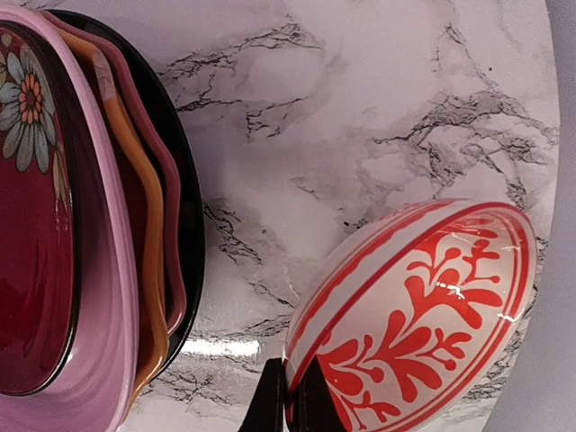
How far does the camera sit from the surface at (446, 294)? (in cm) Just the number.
12.4
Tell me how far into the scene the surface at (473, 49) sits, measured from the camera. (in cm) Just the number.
13.3
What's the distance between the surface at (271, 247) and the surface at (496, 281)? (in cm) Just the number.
10.7
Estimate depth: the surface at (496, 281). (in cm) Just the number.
10.9
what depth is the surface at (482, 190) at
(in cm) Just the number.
15.0
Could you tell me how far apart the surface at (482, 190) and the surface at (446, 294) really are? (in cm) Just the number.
6.9
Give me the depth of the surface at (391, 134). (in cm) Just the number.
14.2
